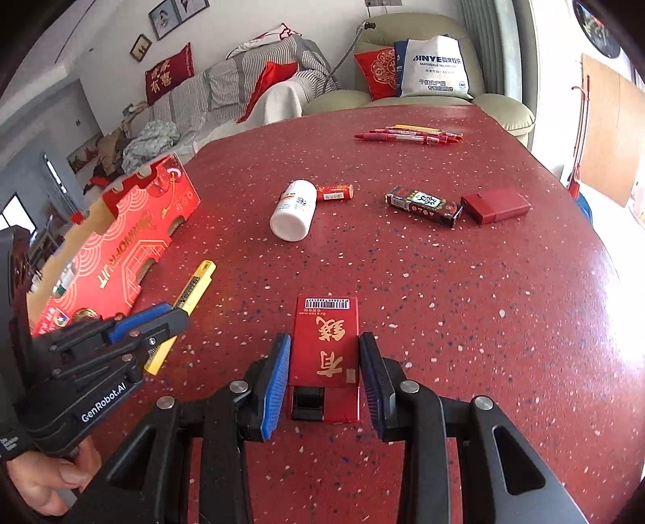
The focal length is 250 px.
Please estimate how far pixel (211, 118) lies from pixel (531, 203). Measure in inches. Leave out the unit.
79.7
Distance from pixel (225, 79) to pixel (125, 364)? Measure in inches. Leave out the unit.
79.6
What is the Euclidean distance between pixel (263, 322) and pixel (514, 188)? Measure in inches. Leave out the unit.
11.1
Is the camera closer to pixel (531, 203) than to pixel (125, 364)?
no
